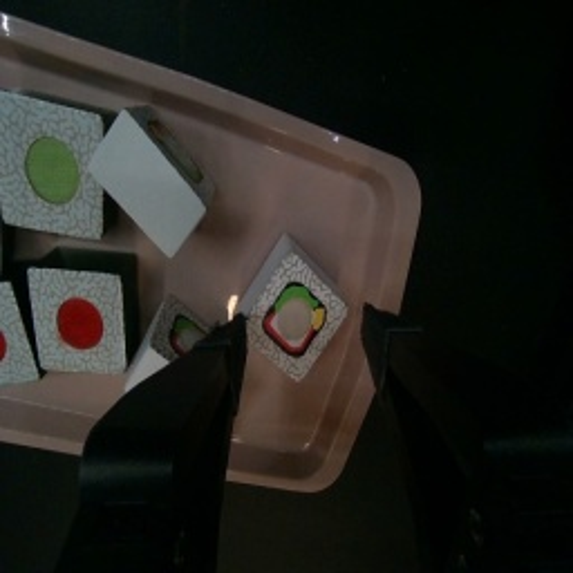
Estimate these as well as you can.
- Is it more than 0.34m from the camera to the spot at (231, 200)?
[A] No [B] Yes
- A
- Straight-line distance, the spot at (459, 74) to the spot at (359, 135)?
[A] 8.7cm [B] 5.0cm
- B
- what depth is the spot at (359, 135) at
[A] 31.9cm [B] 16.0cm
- B
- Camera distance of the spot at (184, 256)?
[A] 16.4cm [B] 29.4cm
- A
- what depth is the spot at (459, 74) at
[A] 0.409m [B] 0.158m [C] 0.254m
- B
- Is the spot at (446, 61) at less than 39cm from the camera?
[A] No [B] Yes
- B
